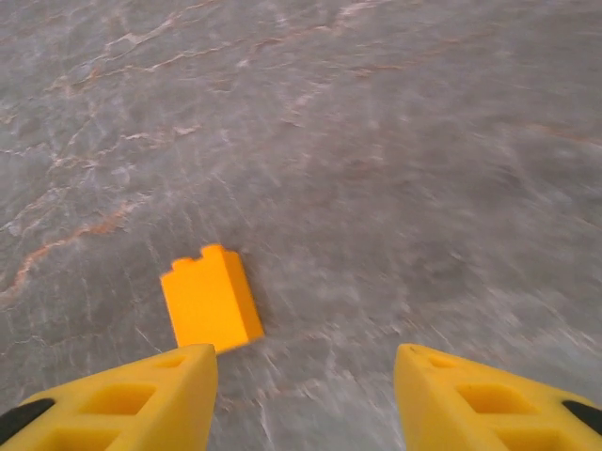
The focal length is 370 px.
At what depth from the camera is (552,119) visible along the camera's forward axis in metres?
0.132

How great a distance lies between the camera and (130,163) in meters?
0.190

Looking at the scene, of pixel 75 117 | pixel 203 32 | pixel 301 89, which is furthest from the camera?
pixel 75 117

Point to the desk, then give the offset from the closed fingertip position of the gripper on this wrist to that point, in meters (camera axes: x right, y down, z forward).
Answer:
(376,141), offset (0.029, -0.069, 0.058)

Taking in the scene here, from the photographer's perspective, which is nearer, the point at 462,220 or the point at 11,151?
the point at 462,220

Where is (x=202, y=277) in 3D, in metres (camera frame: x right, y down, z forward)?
(-0.042, 0.023, 0.151)

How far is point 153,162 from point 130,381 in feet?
0.449

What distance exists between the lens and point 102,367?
181mm

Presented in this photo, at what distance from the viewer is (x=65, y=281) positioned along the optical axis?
19.5 cm

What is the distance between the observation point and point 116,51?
0.203 meters

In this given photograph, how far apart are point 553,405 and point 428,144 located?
103 millimetres

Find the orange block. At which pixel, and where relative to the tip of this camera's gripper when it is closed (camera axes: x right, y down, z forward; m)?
[213, 299], offset (-0.037, -0.004, 0.055)

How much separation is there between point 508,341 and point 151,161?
176 mm

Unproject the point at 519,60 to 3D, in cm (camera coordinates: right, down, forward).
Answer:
(8.1, -6.1, 13.7)

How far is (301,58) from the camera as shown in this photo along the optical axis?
0.546 feet

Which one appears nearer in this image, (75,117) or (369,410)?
(369,410)

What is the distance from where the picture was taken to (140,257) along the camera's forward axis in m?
0.181

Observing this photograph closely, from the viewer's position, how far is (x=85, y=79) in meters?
0.208

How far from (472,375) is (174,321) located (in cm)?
12.0
